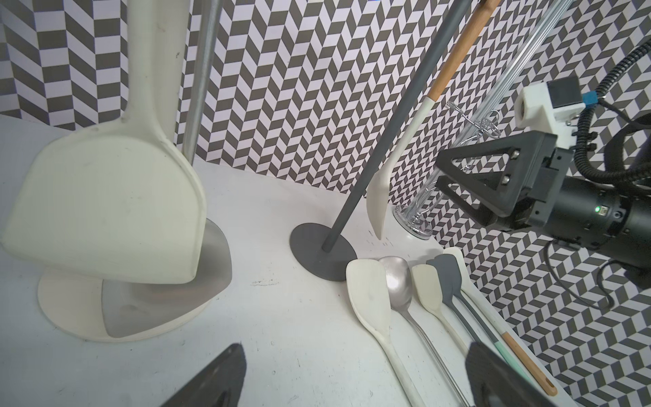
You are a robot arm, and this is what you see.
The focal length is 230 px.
* **estimated depth of the point at (357,196):** 38.0 cm
* **the point at (394,341) depth from viewpoint:** 36.4 cm
* **d(the point at (602,78), the point at (521,302)):** 56.7 cm
